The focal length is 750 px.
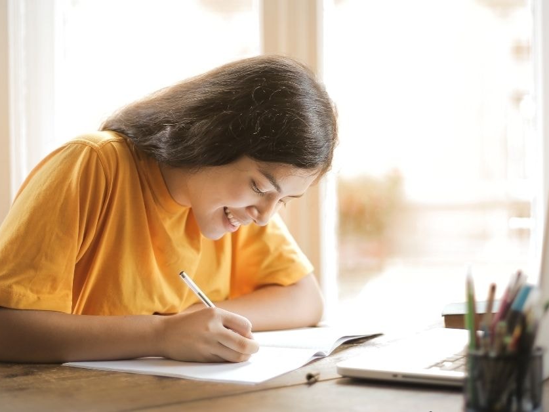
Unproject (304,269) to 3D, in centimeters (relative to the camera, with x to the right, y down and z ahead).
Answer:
(7, 15, 177)

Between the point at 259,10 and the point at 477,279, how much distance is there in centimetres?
105

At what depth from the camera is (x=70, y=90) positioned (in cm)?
244

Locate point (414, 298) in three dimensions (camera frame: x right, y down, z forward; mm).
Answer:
(434, 288, 2323)

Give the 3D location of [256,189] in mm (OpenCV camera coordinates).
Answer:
(-35, -30, 1415)

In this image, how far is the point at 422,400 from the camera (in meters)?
0.97

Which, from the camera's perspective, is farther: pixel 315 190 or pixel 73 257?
pixel 315 190

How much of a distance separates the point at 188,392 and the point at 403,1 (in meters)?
1.62

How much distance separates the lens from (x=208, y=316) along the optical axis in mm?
1221

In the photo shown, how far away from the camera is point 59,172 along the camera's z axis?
135cm

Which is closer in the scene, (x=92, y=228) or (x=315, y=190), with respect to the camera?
(x=92, y=228)

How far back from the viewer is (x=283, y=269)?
5.74 feet

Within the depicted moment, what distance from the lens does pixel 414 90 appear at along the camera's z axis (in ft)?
7.49

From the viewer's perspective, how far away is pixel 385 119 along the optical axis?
2288mm

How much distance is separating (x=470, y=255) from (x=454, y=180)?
9.3 inches

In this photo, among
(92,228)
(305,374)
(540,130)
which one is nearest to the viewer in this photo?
(305,374)

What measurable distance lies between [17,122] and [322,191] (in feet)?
3.19

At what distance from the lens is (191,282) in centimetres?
135

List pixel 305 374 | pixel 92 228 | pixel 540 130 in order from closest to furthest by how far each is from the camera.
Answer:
pixel 305 374
pixel 92 228
pixel 540 130

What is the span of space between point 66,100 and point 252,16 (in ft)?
2.18

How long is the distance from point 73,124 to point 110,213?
42.9 inches

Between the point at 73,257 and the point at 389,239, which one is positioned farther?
the point at 389,239

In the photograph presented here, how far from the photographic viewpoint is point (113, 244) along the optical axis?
146cm
